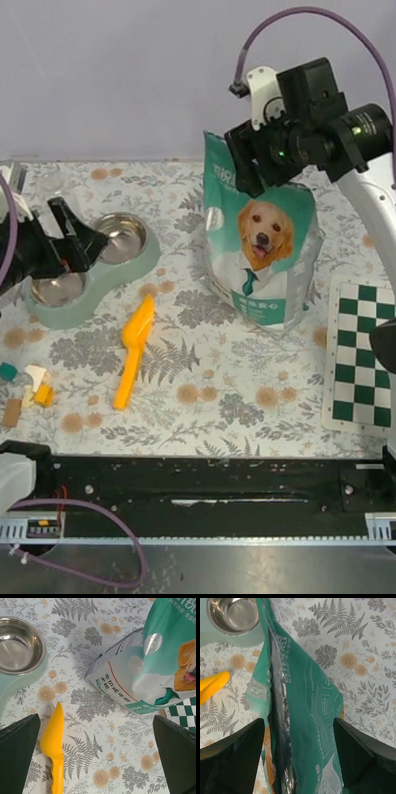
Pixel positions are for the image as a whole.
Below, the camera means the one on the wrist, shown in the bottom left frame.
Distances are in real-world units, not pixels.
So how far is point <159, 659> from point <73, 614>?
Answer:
32.4 centimetres
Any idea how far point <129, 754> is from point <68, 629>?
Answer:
37.9 centimetres
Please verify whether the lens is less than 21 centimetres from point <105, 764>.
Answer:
No
